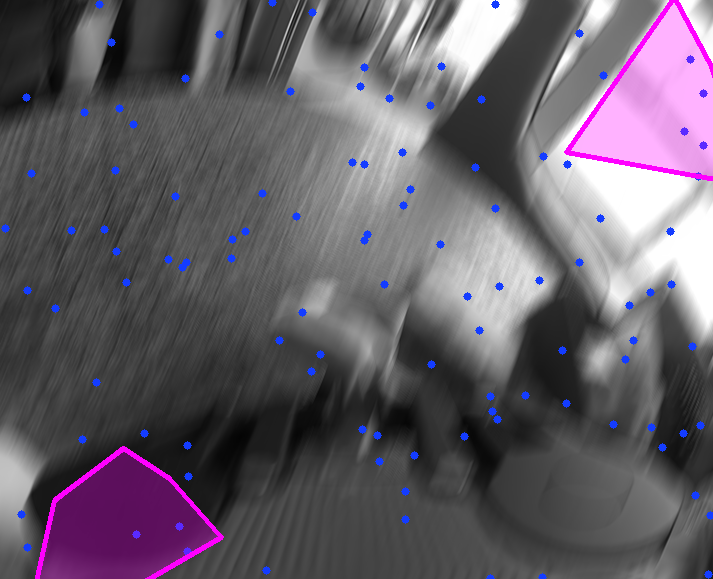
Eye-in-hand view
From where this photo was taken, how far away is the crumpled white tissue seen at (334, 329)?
Roughly 13.1 cm
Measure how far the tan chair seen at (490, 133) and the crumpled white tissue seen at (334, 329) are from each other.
Roughly 69.8 cm
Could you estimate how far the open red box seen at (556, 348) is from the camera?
Roughly 28.8 cm
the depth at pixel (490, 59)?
Roughly 55.0 cm
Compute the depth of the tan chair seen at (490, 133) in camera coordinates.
Roughly 63.3 cm
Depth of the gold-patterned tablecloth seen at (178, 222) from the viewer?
Roughly 23.6 cm
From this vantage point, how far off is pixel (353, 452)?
Roughly 13.7 cm
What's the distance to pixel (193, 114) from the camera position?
Roughly 31.2 cm
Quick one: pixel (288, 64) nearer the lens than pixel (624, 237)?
Yes
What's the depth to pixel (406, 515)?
Roughly 4.9 cm
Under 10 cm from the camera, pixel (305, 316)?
No
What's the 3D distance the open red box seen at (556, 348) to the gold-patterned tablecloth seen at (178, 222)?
Roughly 36.5 cm
